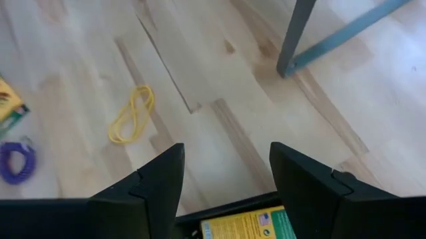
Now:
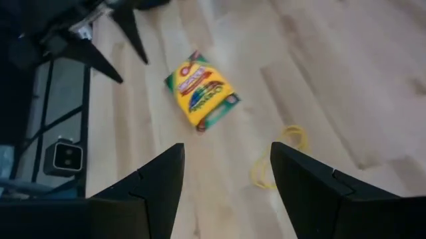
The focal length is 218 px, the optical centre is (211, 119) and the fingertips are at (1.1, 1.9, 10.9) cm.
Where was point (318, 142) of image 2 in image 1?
[162, 96]
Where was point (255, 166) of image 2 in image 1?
[112, 125]
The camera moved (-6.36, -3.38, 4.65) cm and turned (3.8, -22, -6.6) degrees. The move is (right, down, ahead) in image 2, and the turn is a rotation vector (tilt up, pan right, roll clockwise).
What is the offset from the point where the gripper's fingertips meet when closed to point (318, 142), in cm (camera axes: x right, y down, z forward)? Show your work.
Match in image 1: (162, 96)
Lens distortion: small
Corrected for the turn = (162, 96) rotated by (-3.8, 22, 6.6) degrees = (249, 110)
Shift in x = 249 - 318 = -69 px
Pixels from centre = 249 - 211 = 38 px
Depth = (focal length × move right - pixels from centre × move ahead) / shift = (218 × (-6.36) - 38 × 4.65) / (-69) = (-1386.48 - 176.7) / (-69) = -1563.18 / (-69) = 22.7 cm
Right of the camera = (x - centre x) × depth / focal length = (318 - 211) × 22.7 / 218 = 11.1 cm
Down from the camera = (y - centre y) × depth / focal length = (142 - 119) × 22.7 / 218 = 2.4 cm
From the fingertips = (right, down, depth) - fingertips = (11.1, 2.4, 22.7) - (1.1, 1.9, 10.9) = (10.0, 0.5, 11.8) cm
Between the fingers? no
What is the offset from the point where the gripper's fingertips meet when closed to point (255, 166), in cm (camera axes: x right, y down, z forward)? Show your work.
Match in image 1: (112, 125)
Lens distortion: small
Corrected for the turn = (112, 125) rotated by (-3.8, 22, 6.6) degrees = (201, 133)
Shift in x = 201 - 255 = -54 px
Pixels from centre = 201 - 211 = -10 px
Depth = (focal length × move right - pixels from centre × move ahead) / shift = (218 × (-6.36) - (-10) × 4.65) / (-54) = (-1386.48 - (-46.5)) / (-54) = -1339.98 / (-54) = 24.8 cm
Right of the camera = (x - centre x) × depth / focal length = (255 - 211) × 24.8 / 218 = 5.0 cm
Down from the camera = (y - centre y) × depth / focal length = (166 - 119) × 24.8 / 218 = 5.3 cm
From the fingertips = (right, down, depth) - fingertips = (5.0, 5.3, 24.8) - (1.1, 1.9, 10.9) = (3.9, 3.4, 13.9) cm
Between the fingers? no
